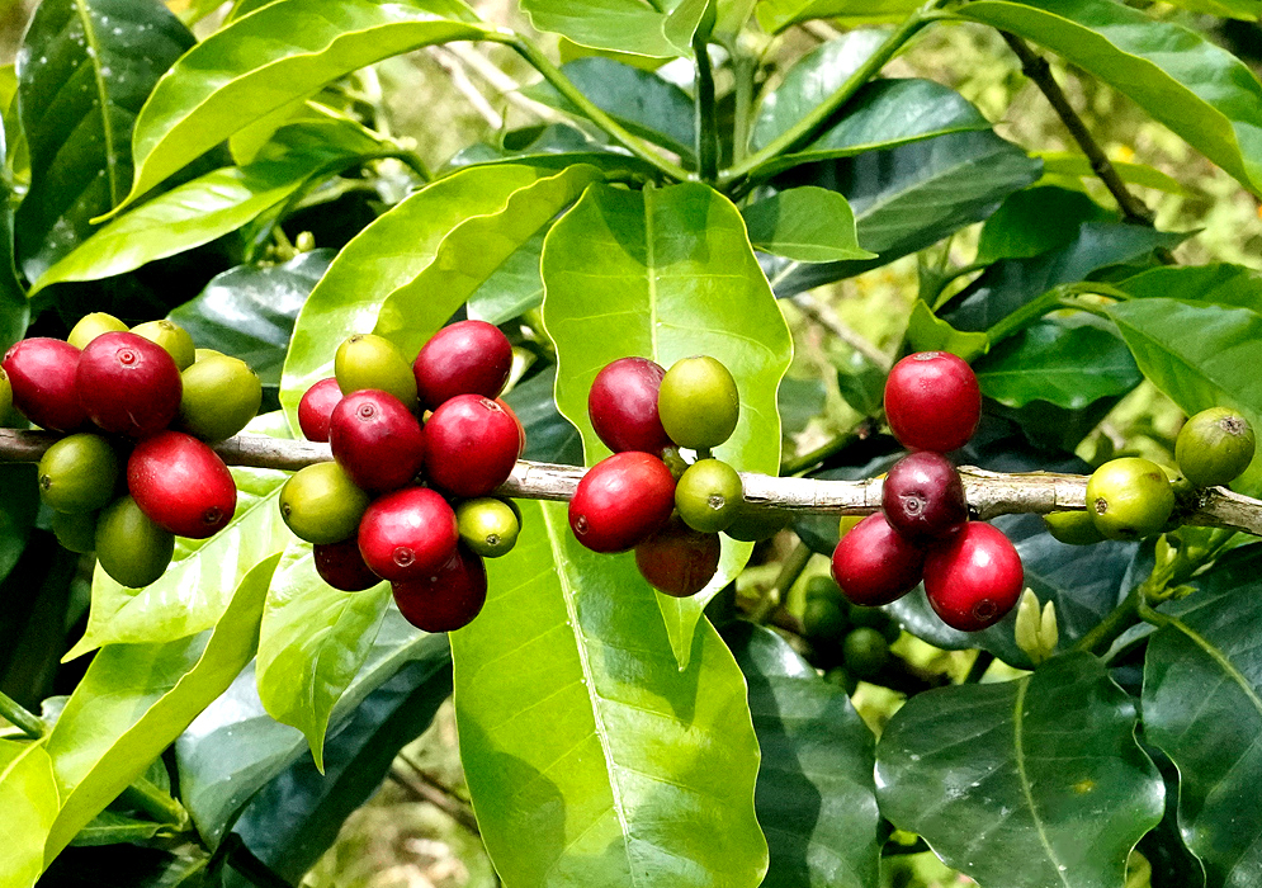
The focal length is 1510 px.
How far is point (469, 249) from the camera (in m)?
0.29
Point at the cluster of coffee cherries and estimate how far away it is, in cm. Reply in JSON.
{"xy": [410, 471], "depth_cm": 21.9}
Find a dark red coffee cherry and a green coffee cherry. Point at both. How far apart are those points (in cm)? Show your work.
Dark red coffee cherry: at (974, 577), depth ~ 21.2 cm
Green coffee cherry: at (699, 402), depth ~ 21.5 cm
Offset in the image plane ~ 4.6 cm
Depth offset = 21.5 - 21.2 = 0.3 cm
Distance = sqrt(offset in the image plane**2 + depth offset**2) = sqrt(4.6**2 + 0.3**2) = 4.6 cm
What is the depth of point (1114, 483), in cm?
20.8
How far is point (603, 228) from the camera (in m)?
0.30
